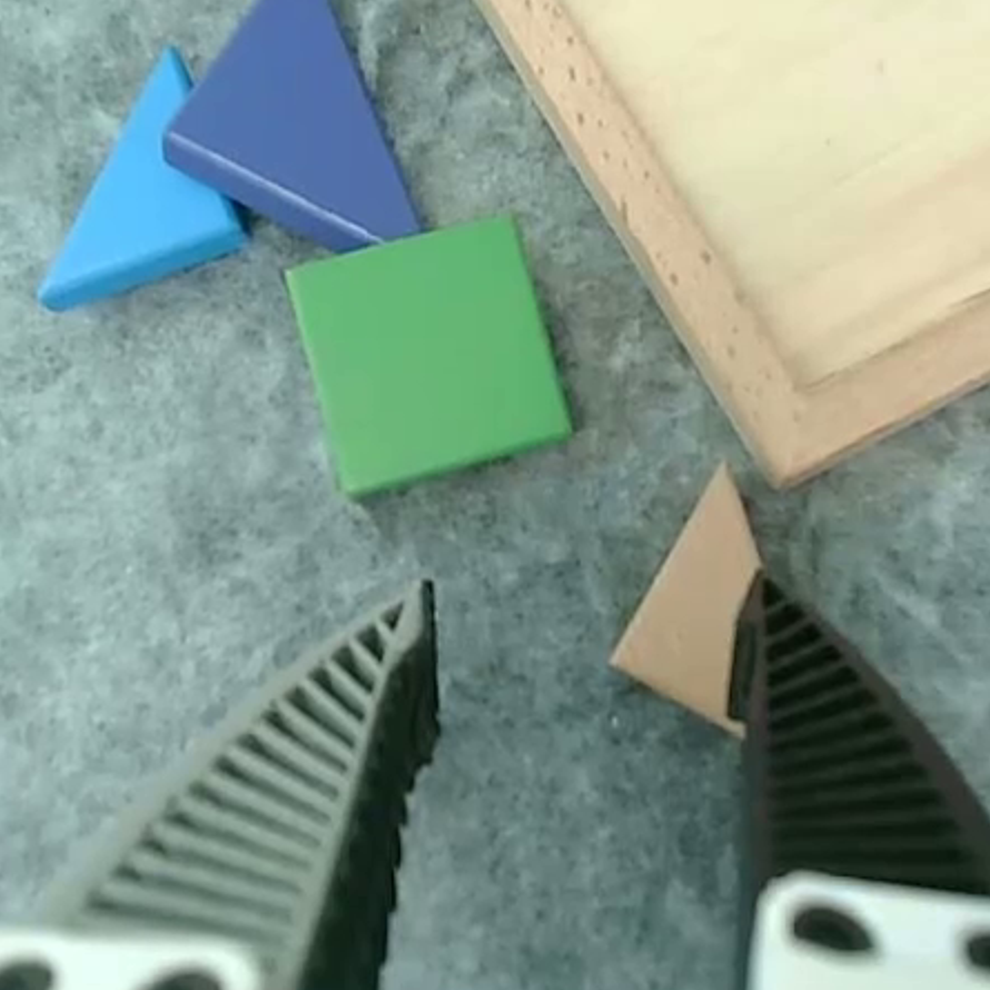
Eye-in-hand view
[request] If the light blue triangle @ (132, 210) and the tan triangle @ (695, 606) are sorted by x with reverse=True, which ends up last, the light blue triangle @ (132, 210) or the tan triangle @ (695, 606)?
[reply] the light blue triangle
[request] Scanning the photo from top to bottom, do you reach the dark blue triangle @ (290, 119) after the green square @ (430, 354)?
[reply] no
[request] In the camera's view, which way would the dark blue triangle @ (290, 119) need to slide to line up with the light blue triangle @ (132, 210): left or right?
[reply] left
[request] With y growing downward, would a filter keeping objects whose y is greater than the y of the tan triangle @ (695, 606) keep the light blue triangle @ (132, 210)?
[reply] no
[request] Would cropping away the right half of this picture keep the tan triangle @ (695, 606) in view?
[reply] no
